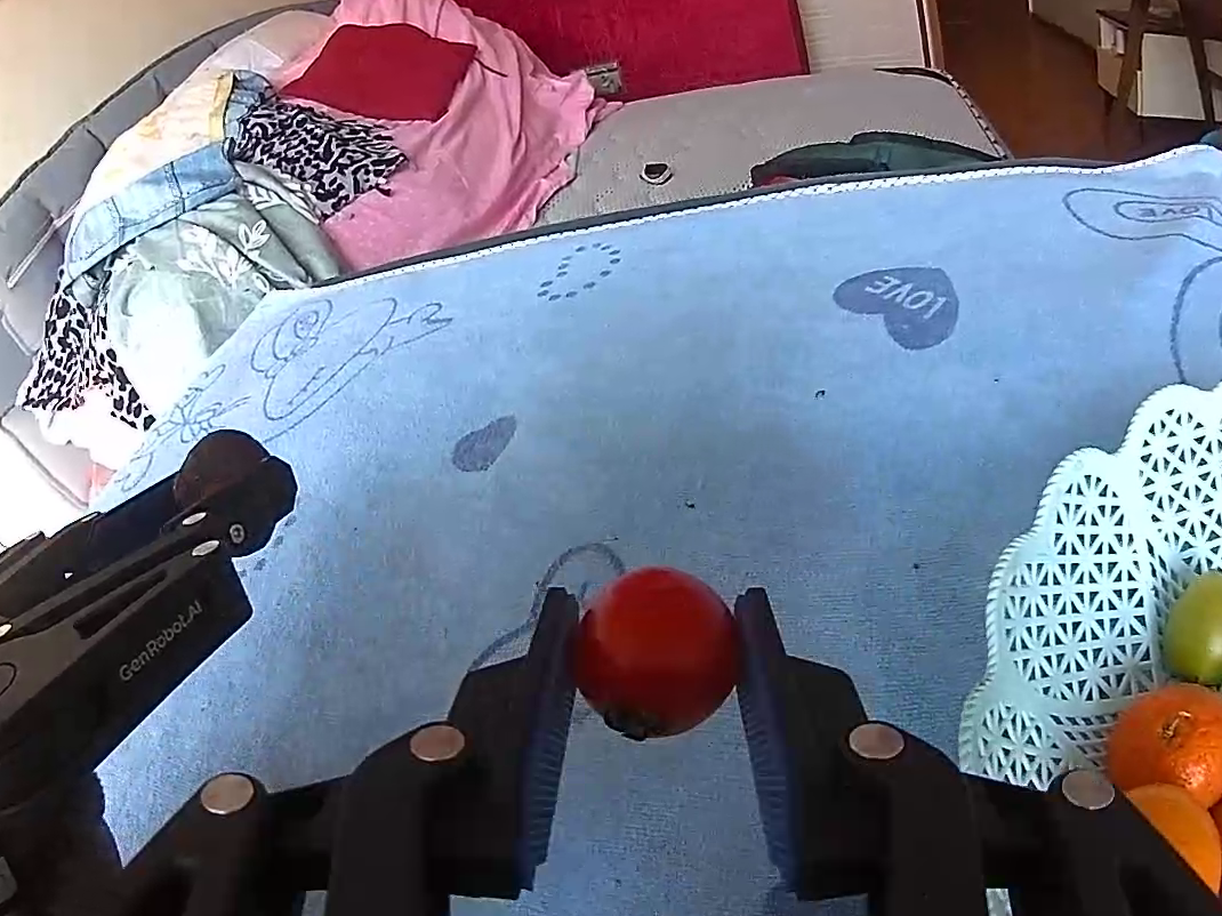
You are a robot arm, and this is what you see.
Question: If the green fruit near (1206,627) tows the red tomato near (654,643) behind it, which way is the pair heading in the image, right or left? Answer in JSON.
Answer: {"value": "right"}

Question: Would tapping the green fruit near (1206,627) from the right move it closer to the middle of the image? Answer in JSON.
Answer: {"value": "yes"}

